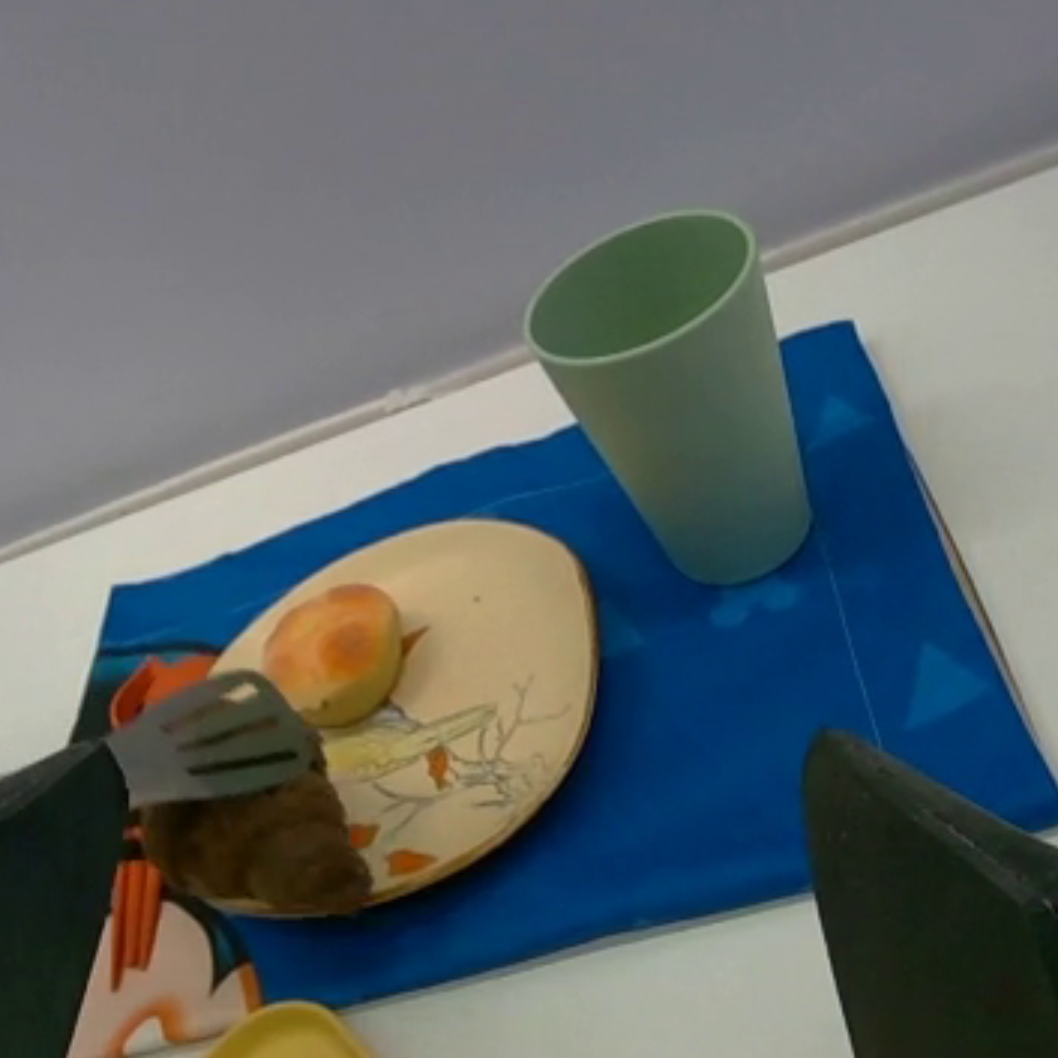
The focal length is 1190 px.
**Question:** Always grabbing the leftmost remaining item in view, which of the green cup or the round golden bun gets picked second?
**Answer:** the green cup

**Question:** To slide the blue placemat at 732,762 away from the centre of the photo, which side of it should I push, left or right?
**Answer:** left

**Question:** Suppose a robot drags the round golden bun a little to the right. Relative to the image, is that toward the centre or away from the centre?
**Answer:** toward the centre

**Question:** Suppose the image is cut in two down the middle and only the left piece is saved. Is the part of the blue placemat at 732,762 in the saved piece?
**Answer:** no

